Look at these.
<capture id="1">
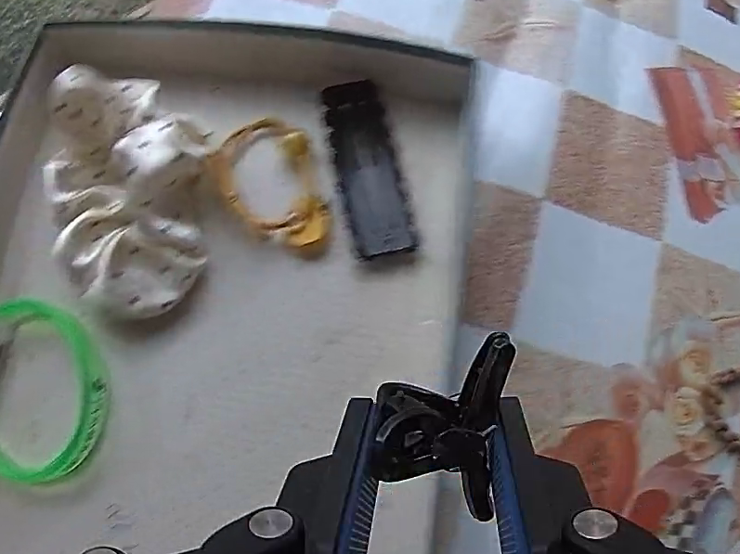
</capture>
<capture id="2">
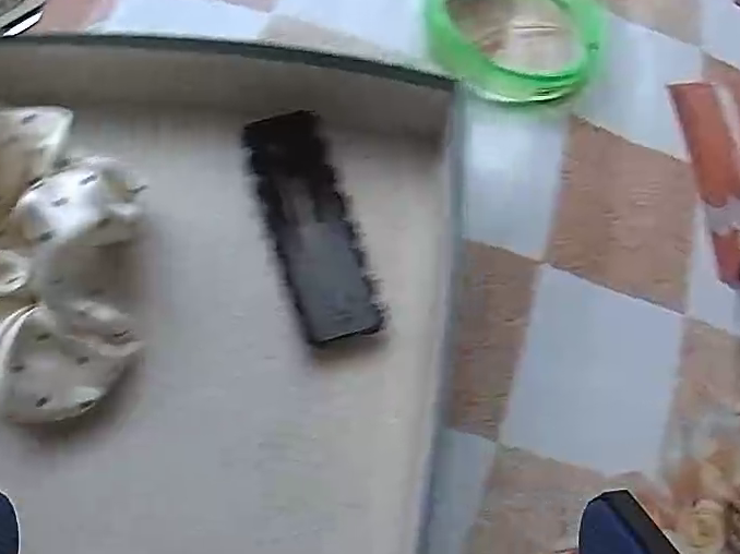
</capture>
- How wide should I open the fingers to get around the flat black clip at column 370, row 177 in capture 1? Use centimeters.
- 2.8 cm
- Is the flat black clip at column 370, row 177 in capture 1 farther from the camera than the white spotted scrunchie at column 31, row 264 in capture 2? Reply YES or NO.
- YES
